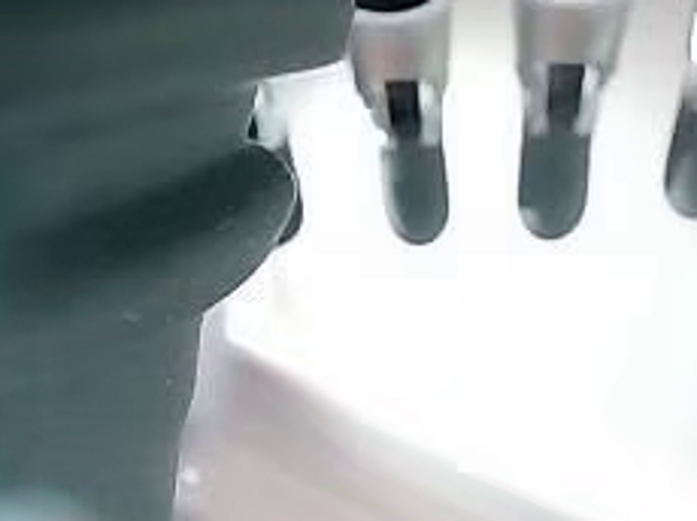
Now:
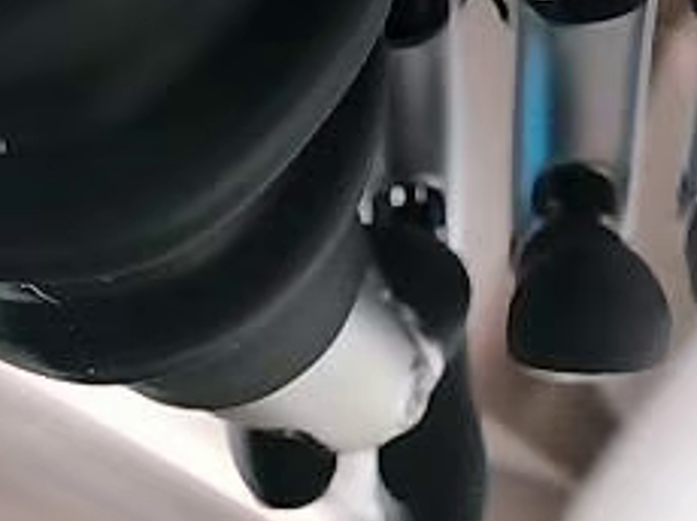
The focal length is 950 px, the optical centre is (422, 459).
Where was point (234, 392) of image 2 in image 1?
on the gripper
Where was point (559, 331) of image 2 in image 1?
moved
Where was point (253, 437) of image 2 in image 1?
on the gripper
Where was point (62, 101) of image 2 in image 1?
on the gripper
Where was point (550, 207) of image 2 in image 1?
moved
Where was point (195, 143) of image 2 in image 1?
on the gripper
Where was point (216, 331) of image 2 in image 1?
on the gripper
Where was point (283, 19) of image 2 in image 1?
on the gripper
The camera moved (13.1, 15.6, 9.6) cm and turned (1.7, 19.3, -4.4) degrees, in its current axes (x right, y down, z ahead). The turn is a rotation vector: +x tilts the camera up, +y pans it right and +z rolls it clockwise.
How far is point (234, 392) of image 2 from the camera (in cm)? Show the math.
In image 1: it moves with the camera, so can't triangulate
Estimated depth ≈ 8.9 cm
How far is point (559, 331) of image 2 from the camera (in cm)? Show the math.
In image 1: it moved, so can't triangulate
Estimated depth ≈ 13.6 cm
